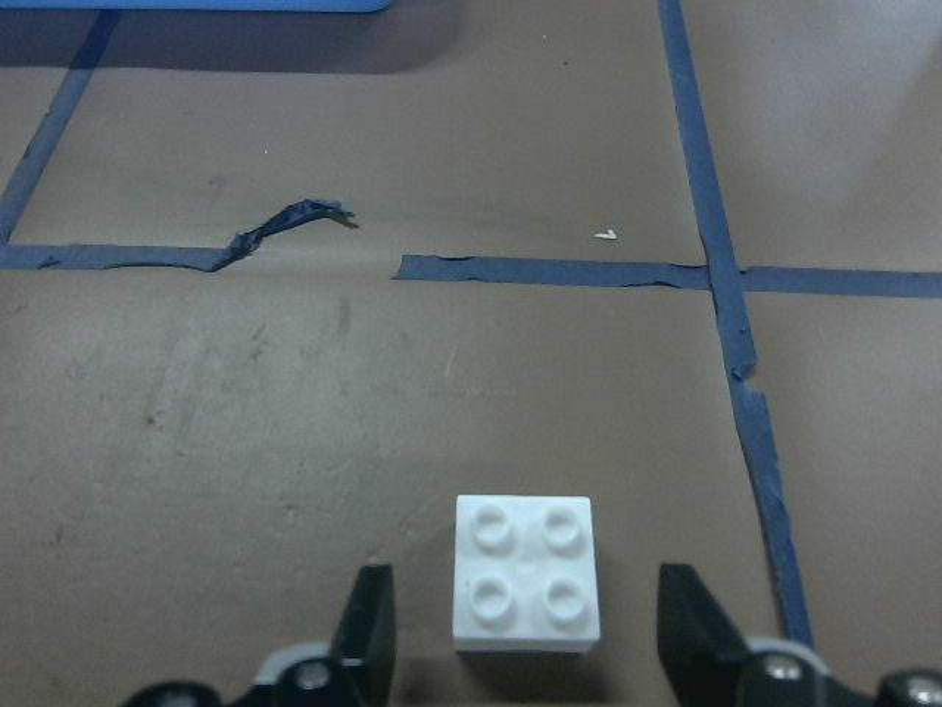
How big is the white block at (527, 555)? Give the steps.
True size: about 3.3 cm
Edges: (526, 649), (528, 496)
Size in pixels = sqrt((528 - 526)^2 + (649 - 496)^2) = 153 px
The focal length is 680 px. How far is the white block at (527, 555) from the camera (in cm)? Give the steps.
Distance = focal length * true size / size in pixels = 680 * 3.3 / 153 = 14.7 cm
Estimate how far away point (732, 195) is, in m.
0.241
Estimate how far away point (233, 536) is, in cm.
17.7
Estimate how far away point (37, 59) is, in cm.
27.4
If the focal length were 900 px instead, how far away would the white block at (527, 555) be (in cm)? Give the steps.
Distance = focal length * true size / size in pixels = 900 * 3.3 / 153 = 19.4 cm
